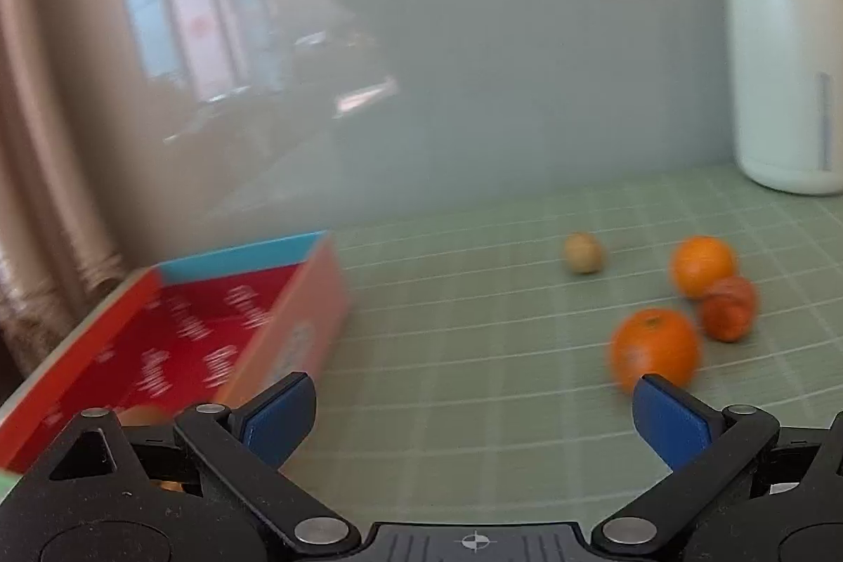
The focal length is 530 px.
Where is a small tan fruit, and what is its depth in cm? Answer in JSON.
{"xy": [582, 253], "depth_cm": 33.4}
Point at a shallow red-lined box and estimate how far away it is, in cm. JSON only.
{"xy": [196, 330], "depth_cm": 37.7}
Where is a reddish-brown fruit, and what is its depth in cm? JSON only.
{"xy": [728, 307], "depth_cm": 23.9}
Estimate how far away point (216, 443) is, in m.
0.08
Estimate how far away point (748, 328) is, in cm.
25.5
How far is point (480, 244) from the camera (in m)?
0.41
